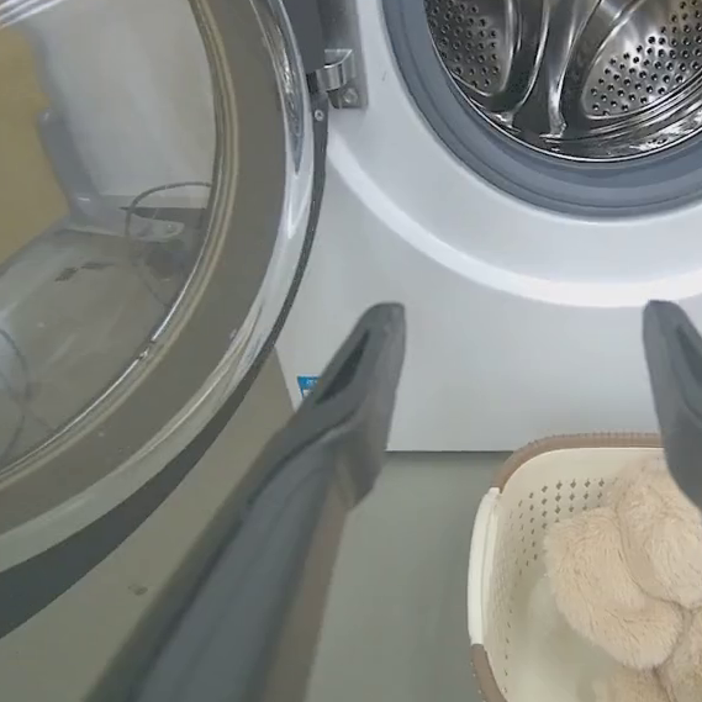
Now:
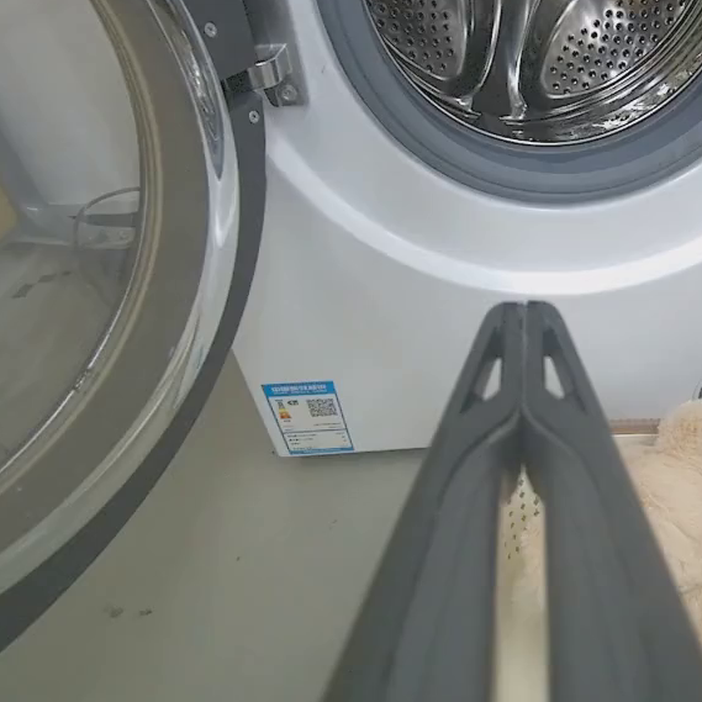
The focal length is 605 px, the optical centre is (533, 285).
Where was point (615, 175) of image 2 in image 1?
[654, 193]
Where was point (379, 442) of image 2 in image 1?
[405, 442]
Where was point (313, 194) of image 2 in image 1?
[365, 194]
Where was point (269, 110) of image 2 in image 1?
[331, 111]
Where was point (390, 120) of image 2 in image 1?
[443, 127]
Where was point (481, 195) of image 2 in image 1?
[524, 205]
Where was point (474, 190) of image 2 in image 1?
[517, 199]
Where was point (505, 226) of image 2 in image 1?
[544, 236]
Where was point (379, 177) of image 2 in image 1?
[428, 181]
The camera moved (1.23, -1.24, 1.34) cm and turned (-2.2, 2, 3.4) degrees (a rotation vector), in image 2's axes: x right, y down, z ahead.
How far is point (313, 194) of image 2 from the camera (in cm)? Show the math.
Same point in image 1: (365, 194)
Lens distortion: small
With the camera's turn undone = (365, 194) rotated by (2.2, -2, -3.4) degrees = (335, 180)
Parallax in x = 335 − 313 = 22 px
Pixels from centre = 335 − 533 = -198 px
Depth = (focal length × move right − pixels from centre × move ahead) / parallax = (605 × 1.23 − (-198) × 1.34) / 22 = (744.15 − (-265.32)) / 22 = 1009.47 / 22 = 45.9 cm
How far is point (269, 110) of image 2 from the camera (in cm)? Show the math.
Same point in image 1: (331, 111)
Lens distortion: small
With the camera's turn undone = (331, 111) rotated by (2.2, -2, -3.4) degrees = (294, 96)
Parallax in x = 294 − 269 = 25 px
Pixels from centre = 294 − 533 = -239 px
Depth = (focal length × move right − pixels from centre × move ahead) / parallax = (605 × 1.23 − (-239) × 1.34) / 25 = (744.15 − (-320.26)) / 25 = 1064.41 / 25 = 42.6 cm
